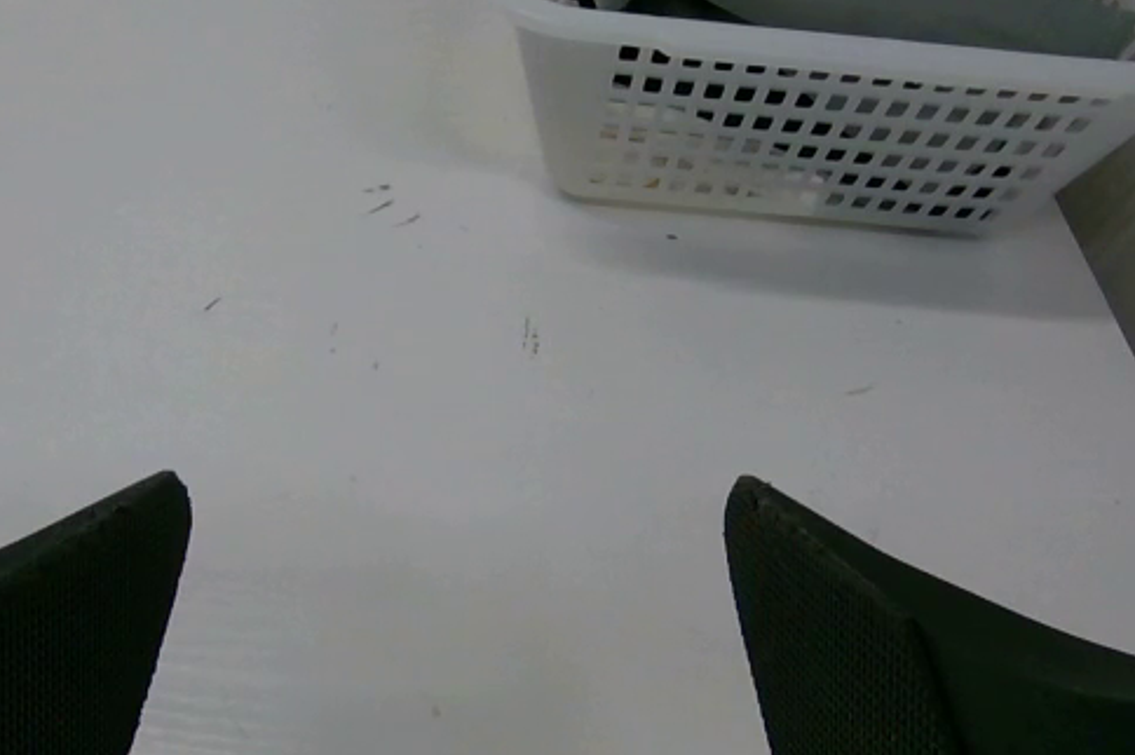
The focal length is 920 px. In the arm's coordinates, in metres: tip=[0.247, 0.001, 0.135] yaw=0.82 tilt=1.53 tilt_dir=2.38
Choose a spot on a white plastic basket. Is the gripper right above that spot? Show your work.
White plastic basket: at (660, 113)
Going straight down, the gripper lands at: (453, 734)
Error right in the image ≈ 0.066 m
Error up in the image ≈ 0.192 m
Image right, in the arm's axes = (cos(yaw), sin(yaw)) = (cos(0.82), sin(0.82)) = (0.682, 0.731)
Image up, in the arm's axes = (-sin(yaw), cos(yaw)) = (-0.731, 0.682)
Move = error right × image right + error up × image up = 0.066 × (0.682, 0.731) + 0.192 × (-0.731, 0.682) = (-0.095, 0.179) m
Goal = tip + move = (0.247, 0.001) + (-0.095, 0.179) = (0.152, 0.180) m
Length of the move = √((-0.095)² + 0.179²) = 0.203 m
Lined up (within 0.02 m)? 0.203 ≥ 0.02, so no
